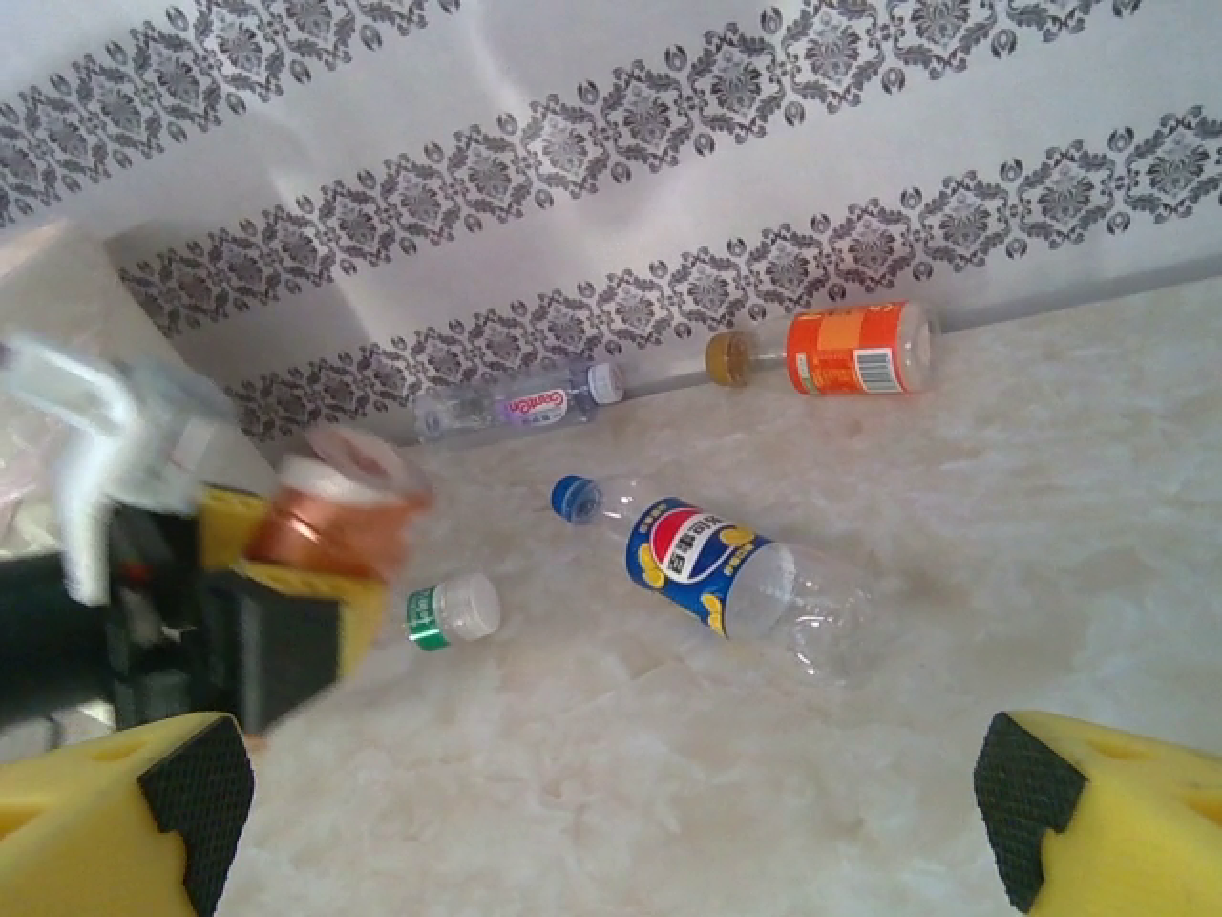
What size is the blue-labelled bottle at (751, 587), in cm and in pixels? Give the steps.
True size ≈ 21.7 cm
Edge pixels: (552, 507), (874, 637)
Apparent size = √((874 - 552)² + (637 - 507)²) = 347 px
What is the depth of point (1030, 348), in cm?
49.0
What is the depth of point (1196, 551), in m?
0.35
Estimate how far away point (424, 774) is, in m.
0.44
